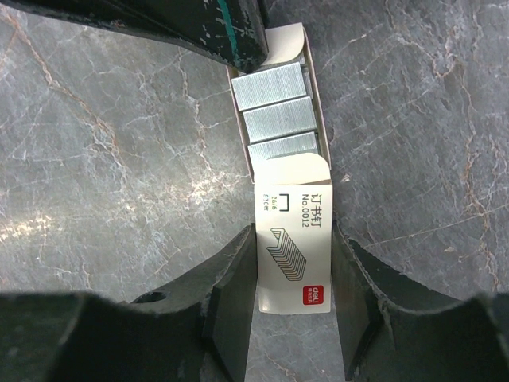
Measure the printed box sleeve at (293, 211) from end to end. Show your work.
Physical size ≈ 6.5 cm
Opposite edges: (293, 155), (293, 313)
Size in the image = 313 − 155 = 158 px
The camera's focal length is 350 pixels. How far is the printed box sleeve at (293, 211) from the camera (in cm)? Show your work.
Distance from the camera = focal length × physical size / size in the image = 350 × 6.5 / 158 = 14.4 cm
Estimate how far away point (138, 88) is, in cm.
14.1
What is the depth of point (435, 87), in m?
0.14
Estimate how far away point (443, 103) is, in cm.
14.1
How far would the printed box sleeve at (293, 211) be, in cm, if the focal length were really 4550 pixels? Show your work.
Distance from the camera = focal length × physical size / size in the image = 4550 × 6.5 / 158 = 187.2 cm
